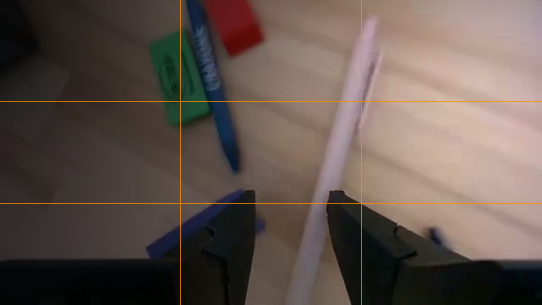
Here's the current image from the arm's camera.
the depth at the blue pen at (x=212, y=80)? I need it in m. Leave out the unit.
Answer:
0.128
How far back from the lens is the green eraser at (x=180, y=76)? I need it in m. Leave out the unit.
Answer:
0.131
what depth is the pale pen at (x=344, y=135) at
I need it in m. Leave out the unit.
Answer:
0.122
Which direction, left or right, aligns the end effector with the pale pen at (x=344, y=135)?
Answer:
right
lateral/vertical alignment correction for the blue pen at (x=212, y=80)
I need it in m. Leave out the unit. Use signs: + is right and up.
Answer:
-0.037, 0.043
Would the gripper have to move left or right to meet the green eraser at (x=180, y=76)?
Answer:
left
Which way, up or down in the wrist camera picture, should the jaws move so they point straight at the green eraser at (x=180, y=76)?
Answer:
up
